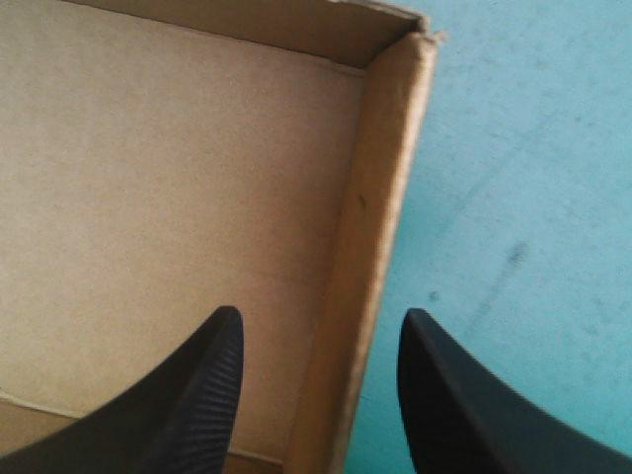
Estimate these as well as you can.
[request] How far away does the spot at column 513, row 359 sit from the point where this was shot?
[reply] ~20.7cm
[request] Tell me the distance from the viewpoint to the spot at column 124, row 18.
[reply] ~19.1cm
[request] Tell me the distance between the camera and the floor seen at column 533, row 188.
[reply] ~19.6cm
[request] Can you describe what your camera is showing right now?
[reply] An empty brown cardboard box sits open on a blue-green surface, with two dark gripper fingers on either side of one of its walls.
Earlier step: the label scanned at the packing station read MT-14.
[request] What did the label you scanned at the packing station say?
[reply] The label read MT-14.
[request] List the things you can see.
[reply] I can see a cardboard box, a blue-green surface and two dark gripper fingers.
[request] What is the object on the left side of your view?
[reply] An open cardboard box
